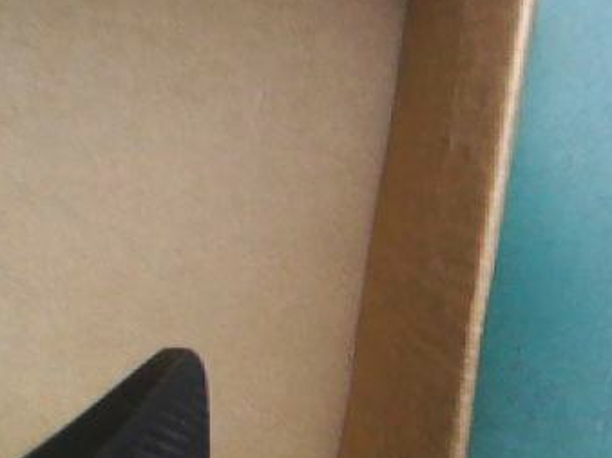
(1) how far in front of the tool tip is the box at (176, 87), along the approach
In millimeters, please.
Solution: about 162 mm
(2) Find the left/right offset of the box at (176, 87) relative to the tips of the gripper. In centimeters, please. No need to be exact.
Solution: 7 cm to the left
